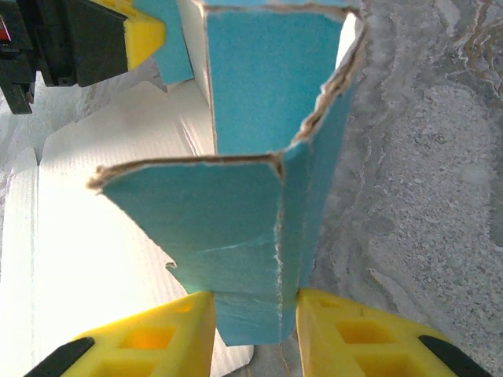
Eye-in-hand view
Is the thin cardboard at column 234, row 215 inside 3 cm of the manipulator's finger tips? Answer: no
